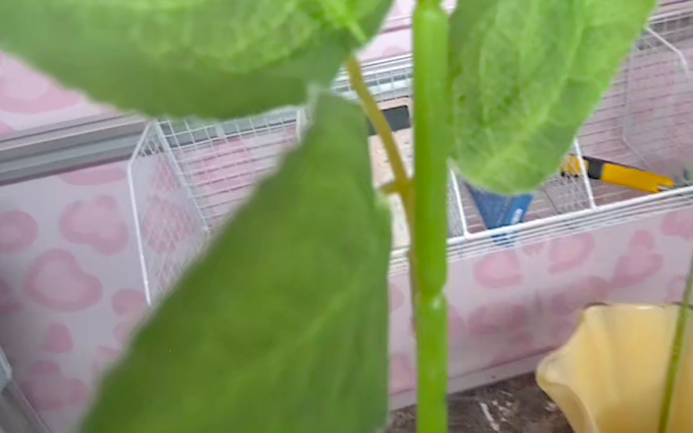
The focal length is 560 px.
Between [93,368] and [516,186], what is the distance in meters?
0.681

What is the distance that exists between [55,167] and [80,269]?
0.123 metres

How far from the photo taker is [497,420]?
64.4cm

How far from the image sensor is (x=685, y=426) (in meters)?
0.405

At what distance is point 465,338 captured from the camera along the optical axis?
672 mm

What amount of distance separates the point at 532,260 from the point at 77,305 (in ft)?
1.597

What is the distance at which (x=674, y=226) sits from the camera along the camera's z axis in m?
0.613

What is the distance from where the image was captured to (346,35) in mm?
73

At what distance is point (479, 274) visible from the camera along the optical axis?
2.074ft

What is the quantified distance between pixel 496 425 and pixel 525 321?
4.44 inches

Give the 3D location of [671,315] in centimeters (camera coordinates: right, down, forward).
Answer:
(24.9, 7.1, 40.4)

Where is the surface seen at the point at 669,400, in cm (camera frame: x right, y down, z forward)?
(24.8, 13.1, 41.2)

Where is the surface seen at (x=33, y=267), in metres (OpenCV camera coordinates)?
(-0.301, 0.042, 0.615)

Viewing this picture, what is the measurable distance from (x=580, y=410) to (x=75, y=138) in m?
0.456

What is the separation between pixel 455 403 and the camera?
2.225ft

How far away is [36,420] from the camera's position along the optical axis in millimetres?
705

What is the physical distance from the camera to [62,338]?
66.1 cm
